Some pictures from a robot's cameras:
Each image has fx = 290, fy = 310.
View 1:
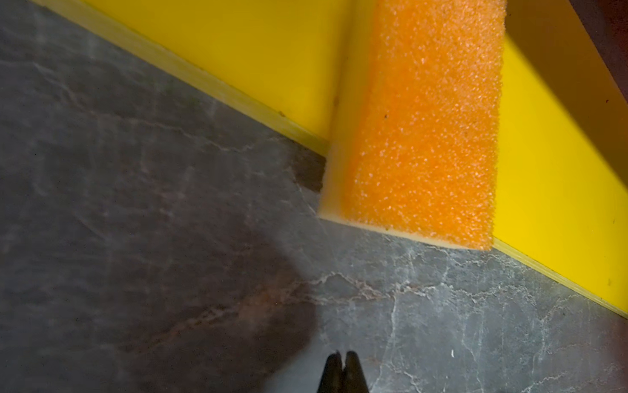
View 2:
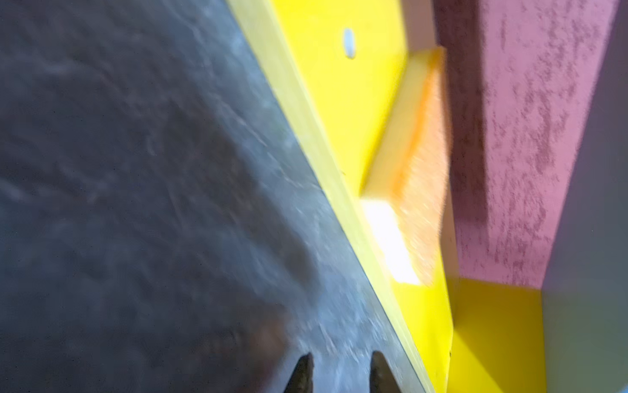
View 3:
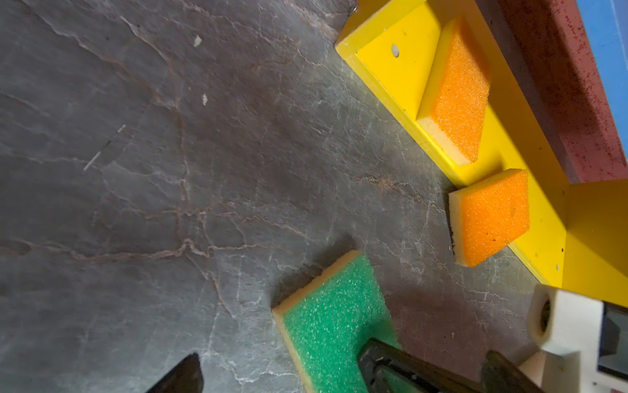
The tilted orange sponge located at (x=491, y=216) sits 0.28 m from the camera.
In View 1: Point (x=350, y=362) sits 0.08 m from the camera.
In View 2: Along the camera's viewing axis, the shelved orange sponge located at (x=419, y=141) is 0.13 m out.
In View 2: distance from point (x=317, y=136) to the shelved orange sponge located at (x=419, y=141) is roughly 0.06 m
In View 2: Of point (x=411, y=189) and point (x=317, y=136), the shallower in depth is point (x=317, y=136).
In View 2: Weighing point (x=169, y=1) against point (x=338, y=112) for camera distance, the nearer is point (x=169, y=1).
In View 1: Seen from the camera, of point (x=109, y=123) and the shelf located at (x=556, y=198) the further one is the shelf located at (x=556, y=198).
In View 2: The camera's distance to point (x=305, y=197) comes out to 0.11 m.
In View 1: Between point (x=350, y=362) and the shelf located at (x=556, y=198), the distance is 0.19 m.
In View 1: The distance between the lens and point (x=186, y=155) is 0.09 m.
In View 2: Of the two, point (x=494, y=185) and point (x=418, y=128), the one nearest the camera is point (x=418, y=128).
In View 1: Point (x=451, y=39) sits 0.11 m from the camera.
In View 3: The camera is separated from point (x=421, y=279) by 0.25 m.
